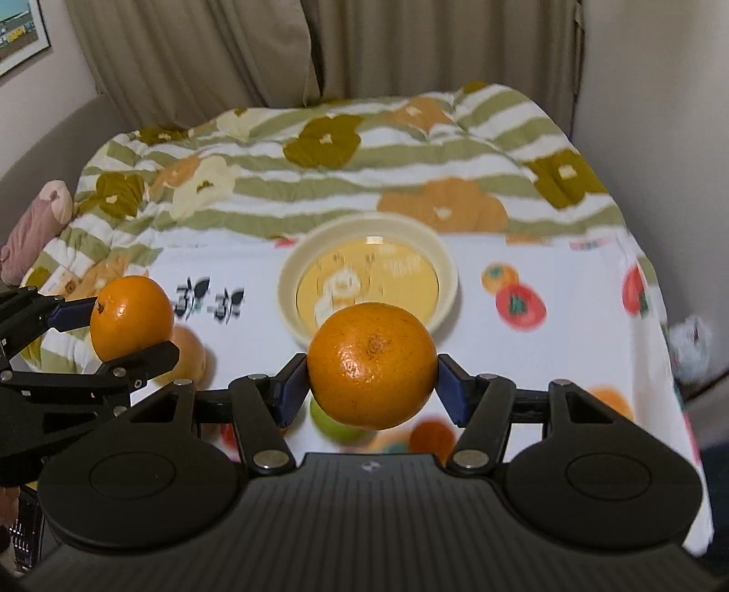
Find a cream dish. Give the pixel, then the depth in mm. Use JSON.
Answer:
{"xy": [449, 273], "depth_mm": 351}

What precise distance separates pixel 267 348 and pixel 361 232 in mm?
184

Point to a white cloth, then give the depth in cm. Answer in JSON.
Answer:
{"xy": [546, 345], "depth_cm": 31.3}

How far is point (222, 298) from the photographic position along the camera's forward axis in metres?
0.411

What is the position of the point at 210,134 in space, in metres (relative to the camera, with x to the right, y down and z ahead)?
(-0.673, -0.620, 1.242)

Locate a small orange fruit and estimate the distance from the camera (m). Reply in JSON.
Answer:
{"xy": [433, 437], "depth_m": 0.263}

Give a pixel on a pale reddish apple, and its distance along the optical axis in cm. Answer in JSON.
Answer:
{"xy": [191, 353], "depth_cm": 30.8}

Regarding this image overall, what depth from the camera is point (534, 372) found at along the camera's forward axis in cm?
29.8

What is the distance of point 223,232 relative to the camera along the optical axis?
2.641 feet

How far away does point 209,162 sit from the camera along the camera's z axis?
0.985m

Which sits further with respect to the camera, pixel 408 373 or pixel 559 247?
pixel 559 247

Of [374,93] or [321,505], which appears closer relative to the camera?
[321,505]

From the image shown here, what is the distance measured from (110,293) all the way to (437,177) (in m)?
0.751

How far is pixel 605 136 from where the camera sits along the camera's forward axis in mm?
903

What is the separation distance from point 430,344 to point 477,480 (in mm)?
80

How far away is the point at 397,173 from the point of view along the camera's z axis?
0.816 metres

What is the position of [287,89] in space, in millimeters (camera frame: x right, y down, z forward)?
(-308, -725, 1121)

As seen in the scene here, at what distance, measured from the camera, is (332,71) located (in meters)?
1.104

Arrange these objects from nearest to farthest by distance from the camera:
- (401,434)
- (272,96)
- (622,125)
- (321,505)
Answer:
(321,505)
(401,434)
(622,125)
(272,96)

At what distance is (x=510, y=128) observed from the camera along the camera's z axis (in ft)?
2.919

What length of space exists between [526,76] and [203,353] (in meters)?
1.431

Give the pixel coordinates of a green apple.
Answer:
[337,426]
